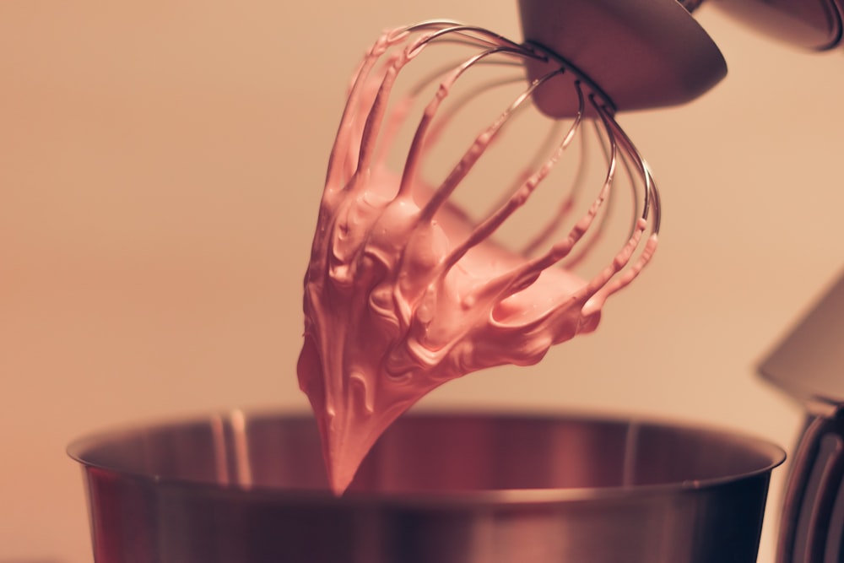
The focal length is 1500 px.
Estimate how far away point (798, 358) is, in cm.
50.5
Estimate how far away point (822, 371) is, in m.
0.496
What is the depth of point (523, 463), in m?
0.605
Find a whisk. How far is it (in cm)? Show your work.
Pixel: (440, 246)
Edges: (328, 476), (595, 0)
Size in pixels = √((595 − 328)² + (476 − 0)²) = 546 px
Actual size ≈ 17.0 cm
Depth = focal length × actual size / size in pixels = 1500 × 17.0 / 546 = 46.7 cm
